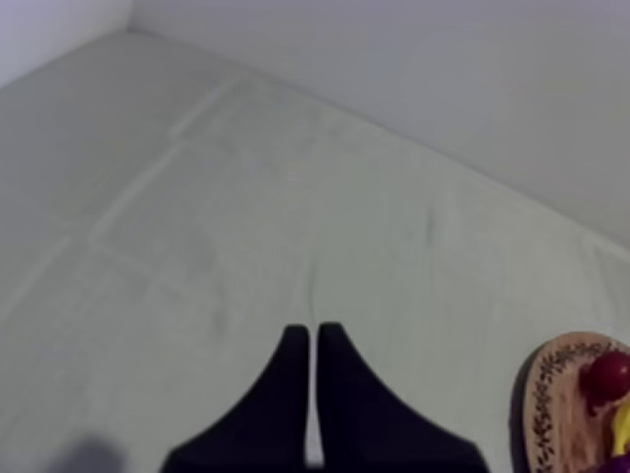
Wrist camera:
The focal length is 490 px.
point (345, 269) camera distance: 17 inches
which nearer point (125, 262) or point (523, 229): point (125, 262)
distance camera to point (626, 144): 23 inches
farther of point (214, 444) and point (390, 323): point (390, 323)
